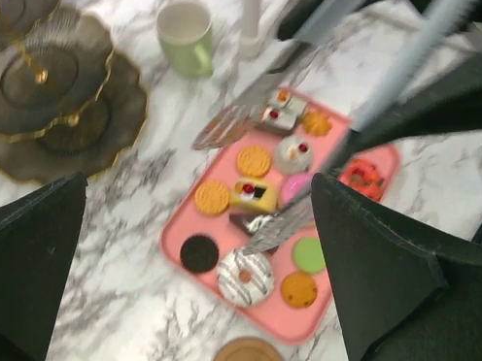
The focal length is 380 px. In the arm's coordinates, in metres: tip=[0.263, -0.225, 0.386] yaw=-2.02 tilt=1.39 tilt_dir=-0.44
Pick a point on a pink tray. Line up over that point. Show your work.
Pink tray: pixel (291, 326)
Spot straight below the gripper: (221, 292)
Offset right in the picture ≈ 0.081 m
Offset up in the picture ≈ -0.037 m
Picture right, in the arm's axes = (cos(yaw), sin(yaw)) = (cos(-2.02), sin(-2.02)) = (-0.434, -0.901)
Picture up, in the arm's axes = (-sin(yaw), cos(yaw)) = (0.901, -0.434)
Move = offset right * picture right + offset up * picture up = 0.081 * (-0.434, -0.901) + (-0.037) * (0.901, -0.434) = (-0.068, -0.057) m
Target = tip + move = (0.263, -0.225) + (-0.068, -0.057) = (0.195, -0.282) m
Length of the move = sqrt((-0.068)^2 + (-0.057)^2) = 0.089 m
Lined up before moving (within 0.02 m)? 0.089 >= 0.02, so no
